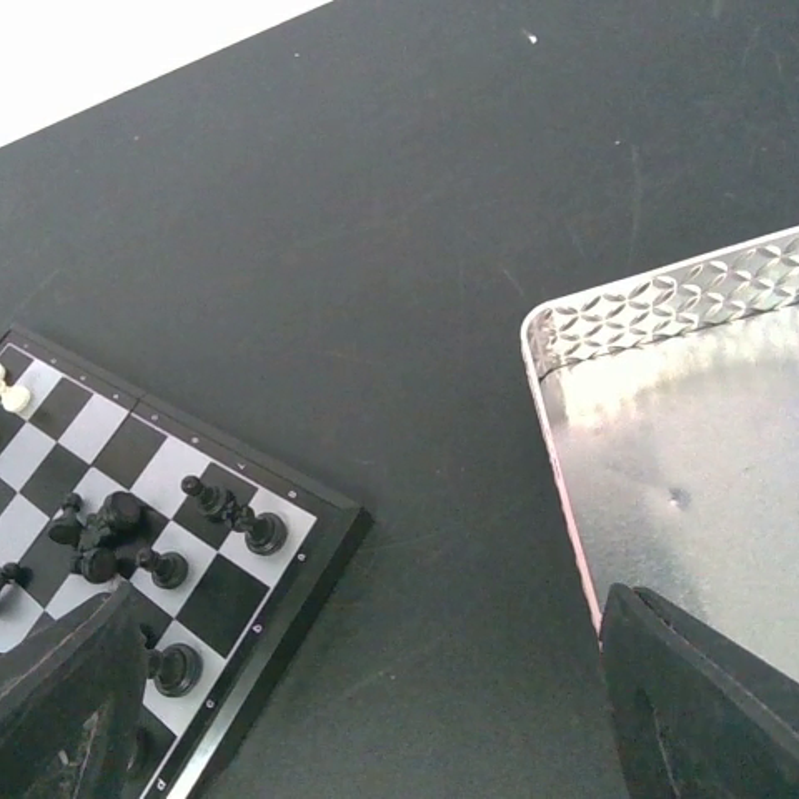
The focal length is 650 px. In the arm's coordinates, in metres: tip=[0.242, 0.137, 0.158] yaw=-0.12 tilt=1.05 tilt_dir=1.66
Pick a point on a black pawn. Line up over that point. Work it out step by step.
Black pawn: pixel (168, 570)
Going straight down, the gripper lands at: (522, 727)
Offset right in the image ~ -0.132 m
Offset up in the image ~ 0.060 m
Image right, in the arm's axes = (cos(yaw), sin(yaw)) = (cos(-0.12), sin(-0.12)) = (0.993, -0.120)
Image up, in the arm's axes = (-sin(yaw), cos(yaw)) = (0.120, 0.993)
Move = offset right * image right + offset up * image up = -0.132 * (0.993, -0.120) + 0.060 * (0.120, 0.993) = (-0.124, 0.075) m
Target = tip + move = (0.242, 0.137) + (-0.124, 0.075) = (0.118, 0.212) m
Length of the move = sqrt((-0.124)**2 + 0.075**2) = 0.145 m
Lined up before moving (within 0.02 m)? 0.145 >= 0.02, so no
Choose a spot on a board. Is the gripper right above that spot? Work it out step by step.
Board: pixel (90, 436)
Going straight down, the gripper lands at: (522, 727)
Offset right in the image ~ -0.198 m
Offset up in the image ~ 0.138 m
Image right, in the arm's axes = (cos(yaw), sin(yaw)) = (cos(-0.12), sin(-0.12)) = (0.993, -0.120)
Image up, in the arm's axes = (-sin(yaw), cos(yaw)) = (0.120, 0.993)
Move = offset right * image right + offset up * image up = -0.198 * (0.993, -0.120) + 0.138 * (0.120, 0.993) = (-0.180, 0.161) m
Target = tip + move = (0.242, 0.137) + (-0.180, 0.161) = (0.062, 0.298) m
Length of the move = sqrt((-0.180)**2 + 0.161**2) = 0.241 m
Lined up (within 0.02 m)? 0.241 >= 0.02, so no
